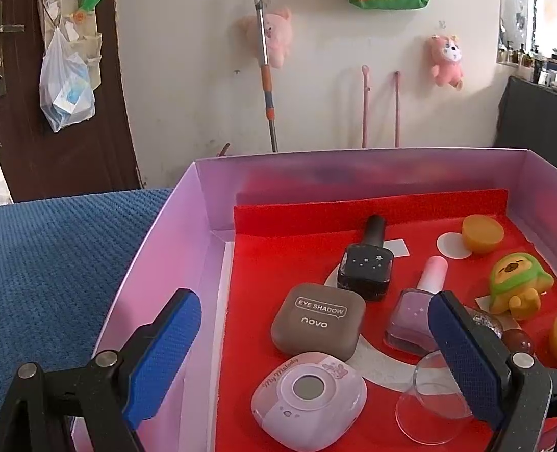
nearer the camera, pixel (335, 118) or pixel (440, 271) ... Pixel (440, 271)
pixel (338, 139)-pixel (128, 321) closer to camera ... Pixel (128, 321)
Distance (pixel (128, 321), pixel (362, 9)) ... 131.1 centimetres
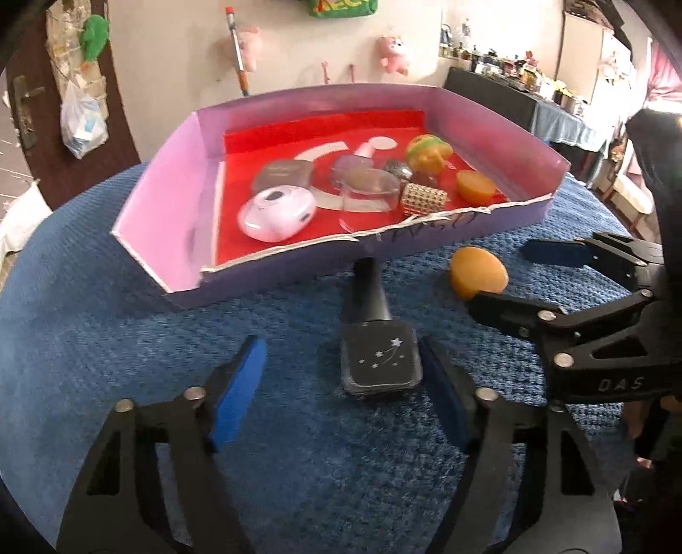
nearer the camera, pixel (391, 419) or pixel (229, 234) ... Pixel (391, 419)
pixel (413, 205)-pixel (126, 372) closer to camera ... Pixel (126, 372)
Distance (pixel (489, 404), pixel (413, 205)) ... 13.9 centimetres
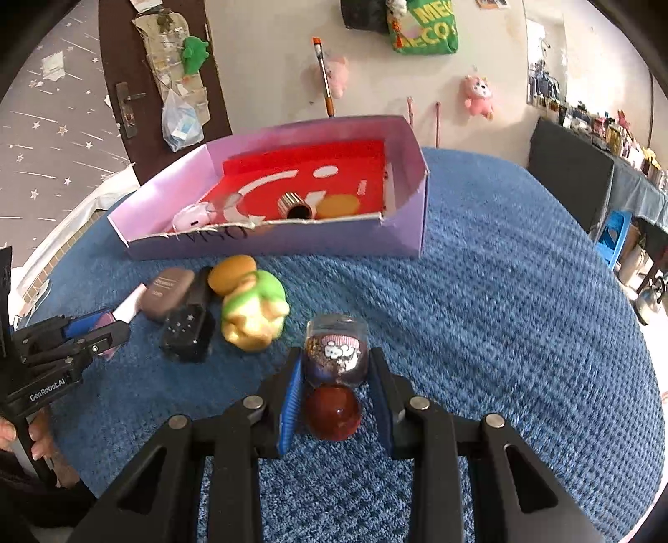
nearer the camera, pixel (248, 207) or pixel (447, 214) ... Pixel (447, 214)
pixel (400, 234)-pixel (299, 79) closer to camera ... Pixel (400, 234)
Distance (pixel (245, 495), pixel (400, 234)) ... 16.0 centimetres
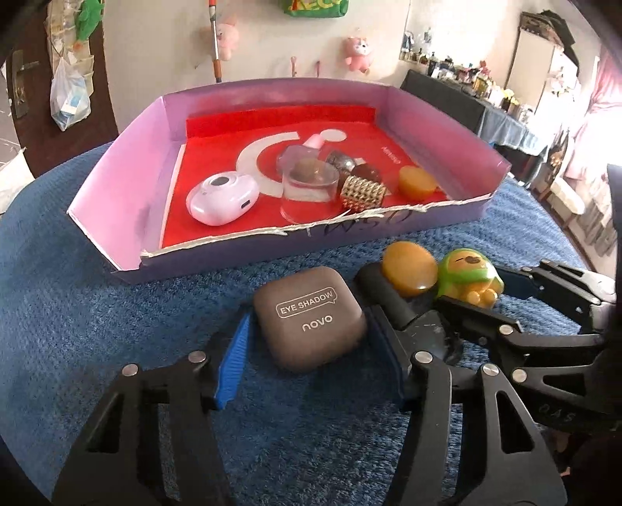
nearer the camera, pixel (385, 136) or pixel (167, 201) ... Pixel (167, 201)
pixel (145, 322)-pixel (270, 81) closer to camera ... Pixel (145, 322)
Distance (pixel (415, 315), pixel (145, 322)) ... 15.1 centimetres
